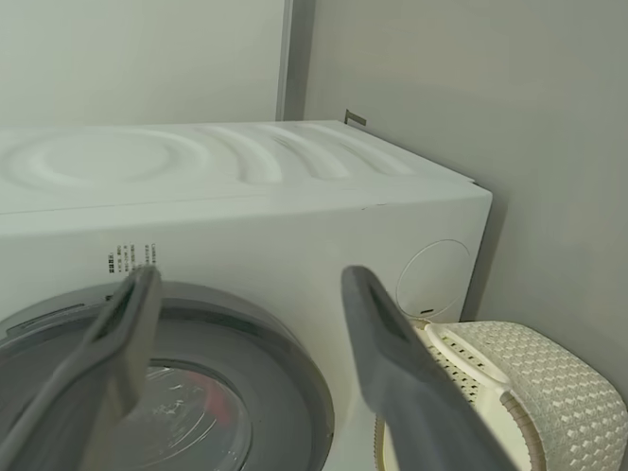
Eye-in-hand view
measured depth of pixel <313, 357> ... 55 centimeters
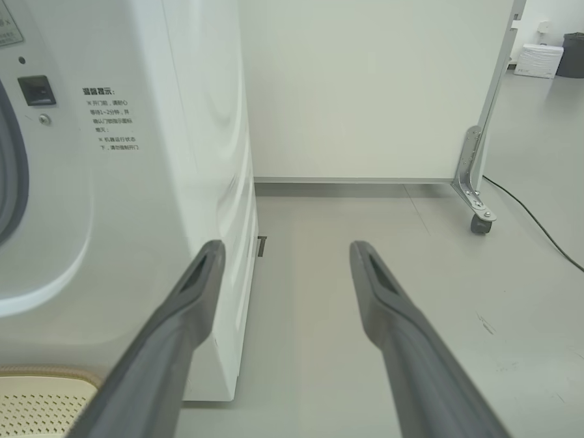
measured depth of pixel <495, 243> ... 85 centimeters
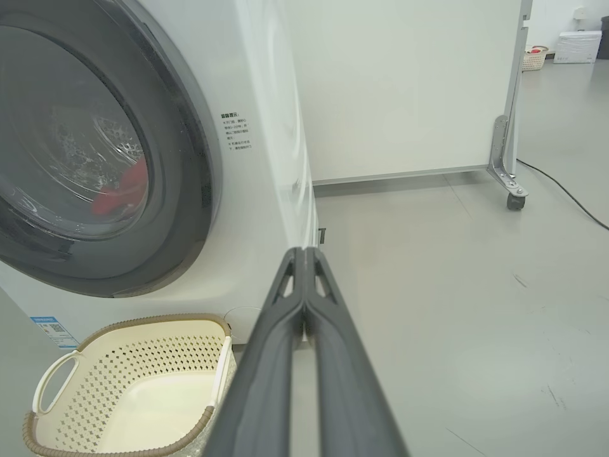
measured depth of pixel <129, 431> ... 51 centimeters
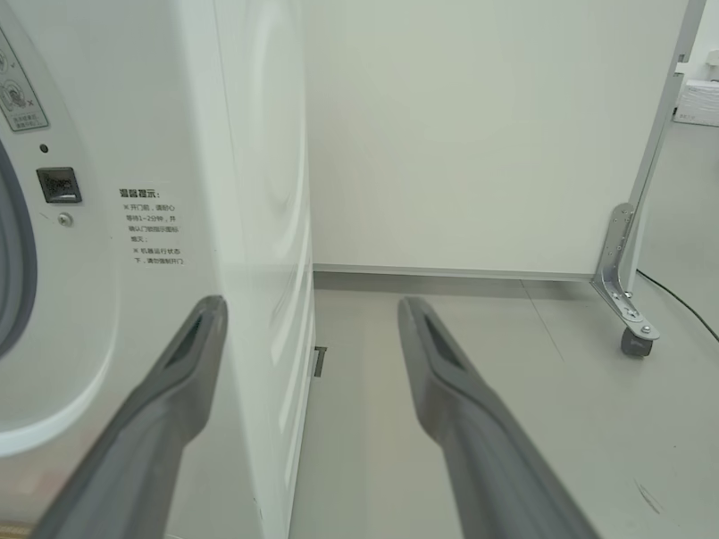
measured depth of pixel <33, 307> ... 28 centimeters
